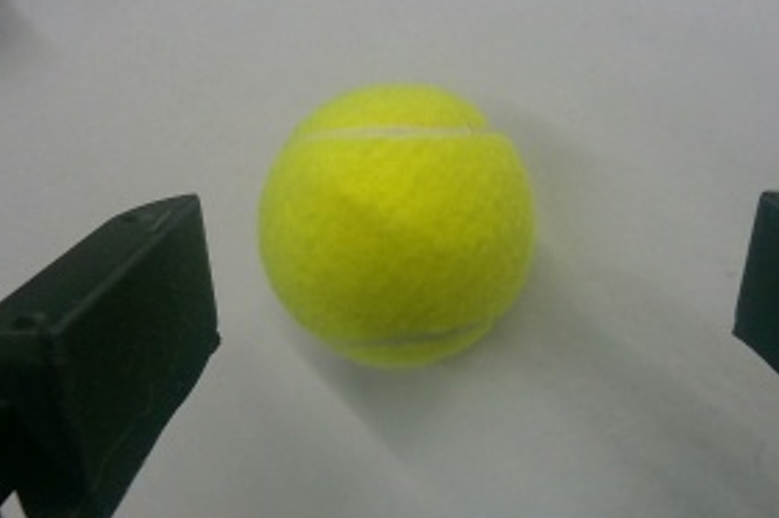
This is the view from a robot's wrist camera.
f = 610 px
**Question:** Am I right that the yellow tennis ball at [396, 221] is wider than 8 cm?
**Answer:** No

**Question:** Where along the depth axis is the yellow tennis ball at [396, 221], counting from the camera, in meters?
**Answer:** 0.115 m from the camera.

